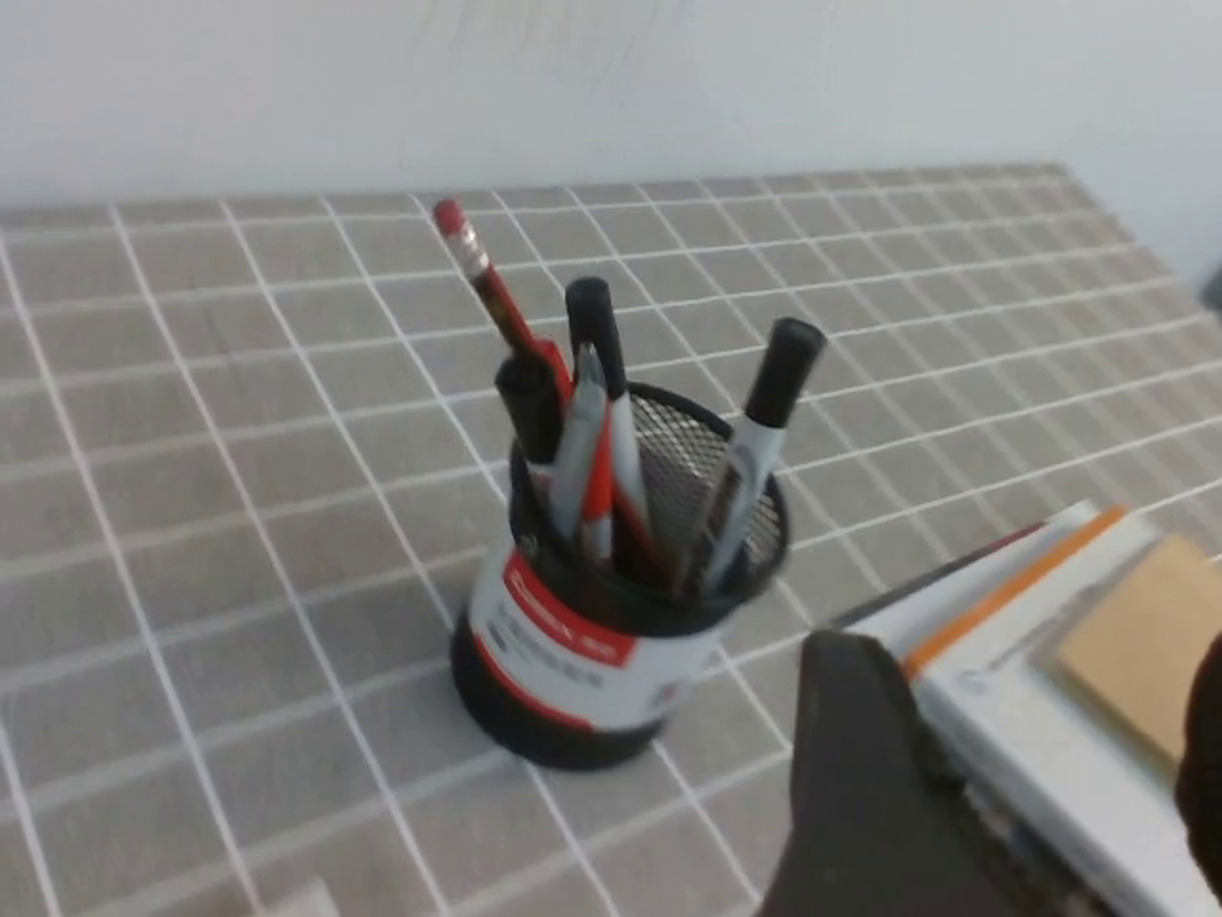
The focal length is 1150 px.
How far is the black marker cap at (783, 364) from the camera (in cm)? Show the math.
True size: about 3.1 cm
Edge pixels: (756, 422), (804, 323)
Size in pixels = sqrt((804 - 756)^2 + (422 - 323)^2) = 110 px
Depth = focal length * true size / size in pixels = 1150 * 3.1 / 110 = 32.4 cm
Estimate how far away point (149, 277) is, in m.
0.50
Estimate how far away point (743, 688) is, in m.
0.44
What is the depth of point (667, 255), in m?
0.64
